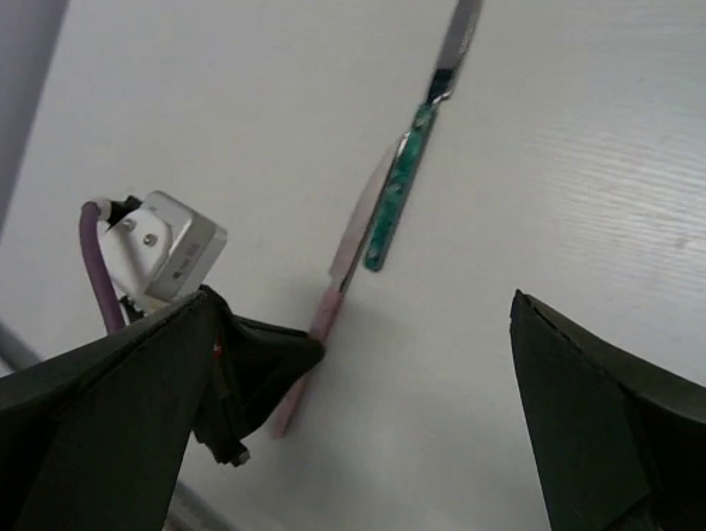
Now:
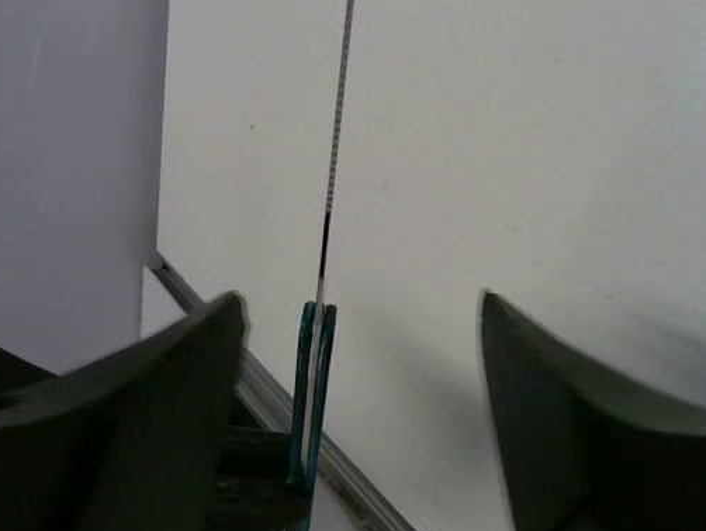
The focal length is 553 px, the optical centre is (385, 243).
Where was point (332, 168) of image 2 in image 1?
hidden
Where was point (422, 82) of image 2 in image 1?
[300, 168]
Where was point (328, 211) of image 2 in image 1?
hidden
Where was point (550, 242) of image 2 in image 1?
[388, 288]
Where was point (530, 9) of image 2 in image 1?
[385, 129]
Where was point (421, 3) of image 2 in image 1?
[305, 112]
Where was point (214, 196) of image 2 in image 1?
[73, 250]
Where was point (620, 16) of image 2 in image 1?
[441, 142]
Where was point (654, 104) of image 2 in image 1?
[459, 198]
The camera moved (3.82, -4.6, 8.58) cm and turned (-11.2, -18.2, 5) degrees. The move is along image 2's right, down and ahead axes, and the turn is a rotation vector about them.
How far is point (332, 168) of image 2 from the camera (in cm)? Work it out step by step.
Same point in image 1: hidden, so can't triangulate
Depth by eye ≈ 39.9 cm
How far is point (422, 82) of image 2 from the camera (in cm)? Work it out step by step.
Same point in image 1: (300, 168)
Lens distortion: small
With the camera's turn undone = (300, 168) rotated by (11.2, 18.2, -5) degrees = (466, 53)
Parallax in x = 466 − 422 = 44 px
Pixels from centre = 466 − 385 = 81 px
Depth = (focal length × move right − pixels from centre × move ahead) ÷ parallax = (553 × 3.82 − 81 × 8.58) ÷ 44 = (2112.46 − 694.98) ÷ 44 = 1417.48 ÷ 44 = 32.2 cm
